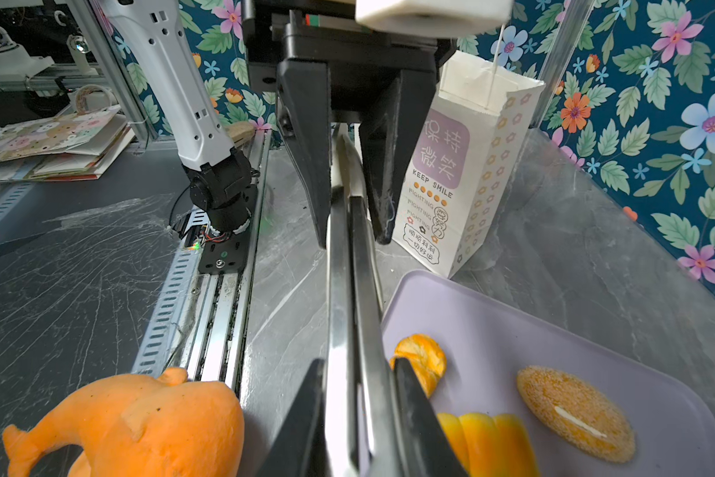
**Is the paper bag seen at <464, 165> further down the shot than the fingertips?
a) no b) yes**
a

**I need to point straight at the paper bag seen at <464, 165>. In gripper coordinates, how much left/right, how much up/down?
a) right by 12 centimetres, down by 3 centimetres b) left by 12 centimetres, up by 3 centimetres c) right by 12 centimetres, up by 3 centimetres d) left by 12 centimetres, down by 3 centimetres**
a

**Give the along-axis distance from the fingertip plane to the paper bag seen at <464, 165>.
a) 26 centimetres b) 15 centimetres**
a

